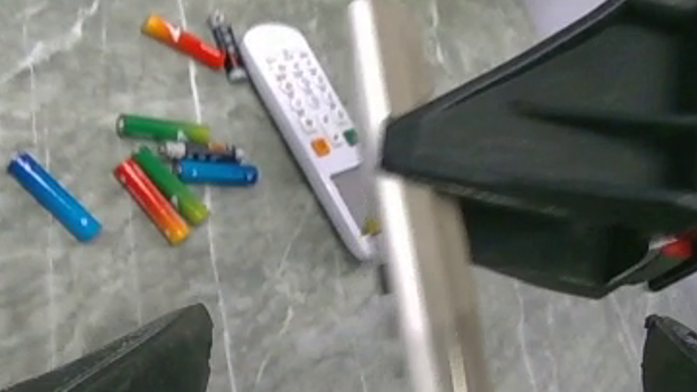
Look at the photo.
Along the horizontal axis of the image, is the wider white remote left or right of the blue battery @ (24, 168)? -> right
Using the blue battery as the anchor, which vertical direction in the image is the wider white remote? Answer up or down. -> up
